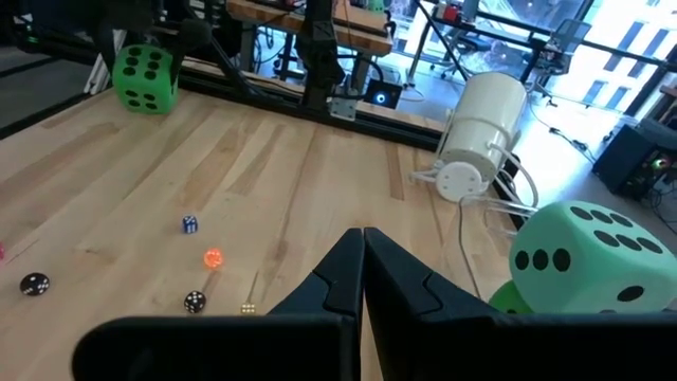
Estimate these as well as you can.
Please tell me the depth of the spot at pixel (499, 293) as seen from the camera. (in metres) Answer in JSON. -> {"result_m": 0.331}
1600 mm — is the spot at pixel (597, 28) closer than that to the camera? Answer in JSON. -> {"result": false}
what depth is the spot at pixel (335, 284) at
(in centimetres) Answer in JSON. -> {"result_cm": 7.0}
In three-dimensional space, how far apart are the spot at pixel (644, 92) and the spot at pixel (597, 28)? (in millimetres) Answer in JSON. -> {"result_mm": 883}
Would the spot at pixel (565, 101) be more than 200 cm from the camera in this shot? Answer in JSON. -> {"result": true}
